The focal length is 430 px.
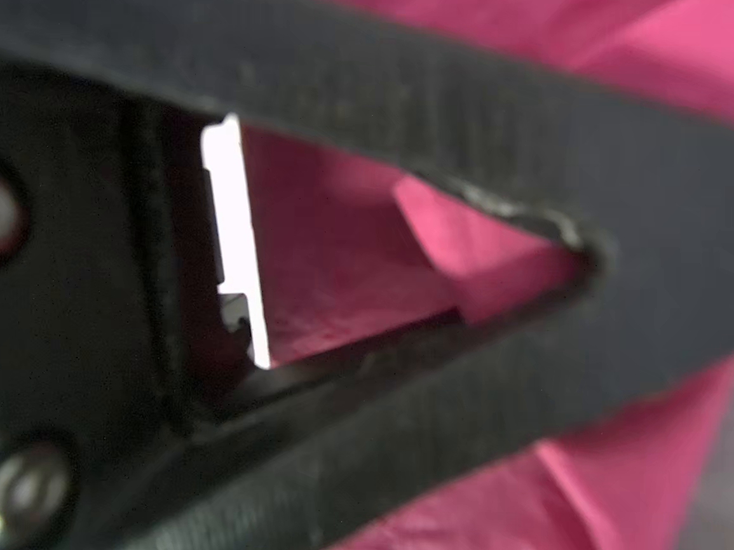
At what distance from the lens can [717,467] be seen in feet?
0.152

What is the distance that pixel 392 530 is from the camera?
0.069 meters

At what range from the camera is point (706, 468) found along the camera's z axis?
4.7 cm

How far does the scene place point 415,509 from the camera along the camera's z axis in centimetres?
6.7
